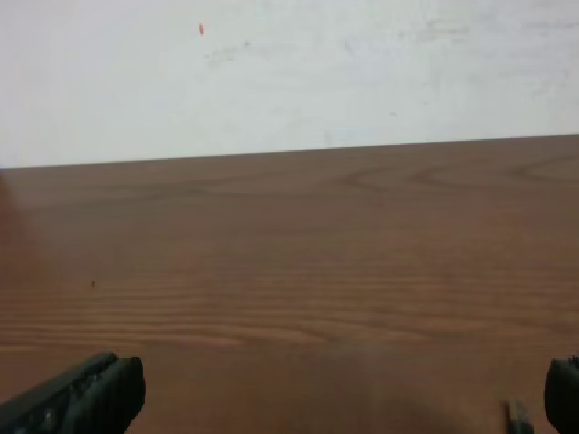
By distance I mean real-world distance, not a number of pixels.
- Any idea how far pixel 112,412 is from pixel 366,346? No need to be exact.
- 10 in.
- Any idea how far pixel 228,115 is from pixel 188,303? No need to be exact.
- 12 in.
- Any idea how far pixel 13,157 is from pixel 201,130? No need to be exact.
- 11 in.
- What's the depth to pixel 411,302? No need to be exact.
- 13 in.
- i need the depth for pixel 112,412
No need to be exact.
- 3 in.
